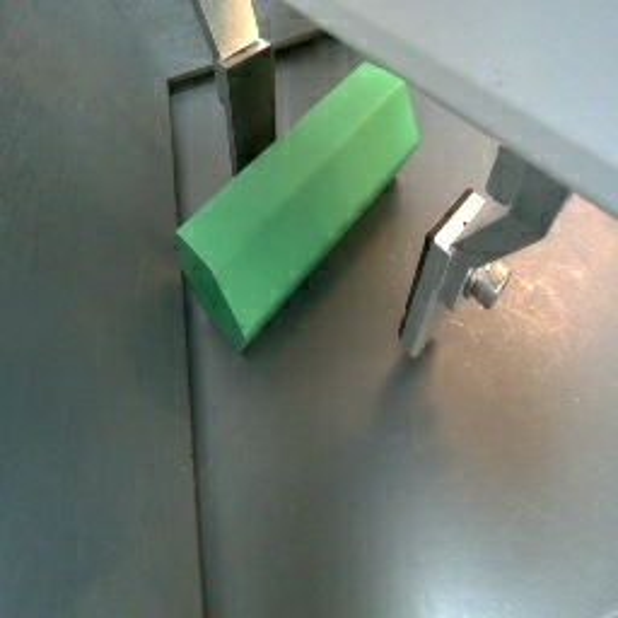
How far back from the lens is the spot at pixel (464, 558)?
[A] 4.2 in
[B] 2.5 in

[A] 4.2 in

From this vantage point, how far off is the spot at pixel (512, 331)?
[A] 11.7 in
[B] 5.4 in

[B] 5.4 in

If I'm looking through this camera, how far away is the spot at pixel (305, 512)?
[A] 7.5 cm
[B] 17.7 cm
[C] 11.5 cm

[C] 11.5 cm

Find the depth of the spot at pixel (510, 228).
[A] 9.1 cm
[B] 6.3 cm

[A] 9.1 cm

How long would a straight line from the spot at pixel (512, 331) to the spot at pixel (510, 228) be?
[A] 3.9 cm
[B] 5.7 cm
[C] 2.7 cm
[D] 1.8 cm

[B] 5.7 cm

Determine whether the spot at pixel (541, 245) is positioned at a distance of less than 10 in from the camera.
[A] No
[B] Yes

[B] Yes

